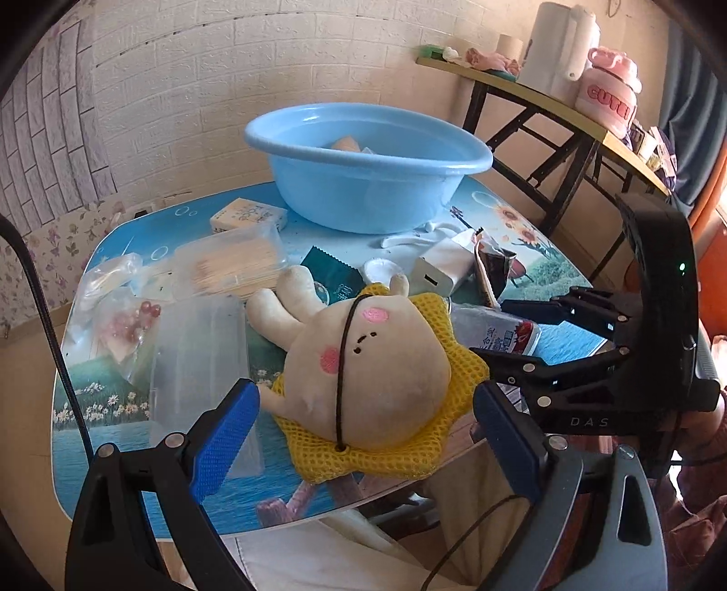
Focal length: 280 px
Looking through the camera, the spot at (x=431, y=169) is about 17.3cm away.
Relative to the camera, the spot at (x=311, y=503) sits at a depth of 11.7cm.
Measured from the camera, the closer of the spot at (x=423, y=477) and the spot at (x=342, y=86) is the spot at (x=423, y=477).
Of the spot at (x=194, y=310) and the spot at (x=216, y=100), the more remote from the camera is the spot at (x=216, y=100).
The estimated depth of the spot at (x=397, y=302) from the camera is 13.5cm.
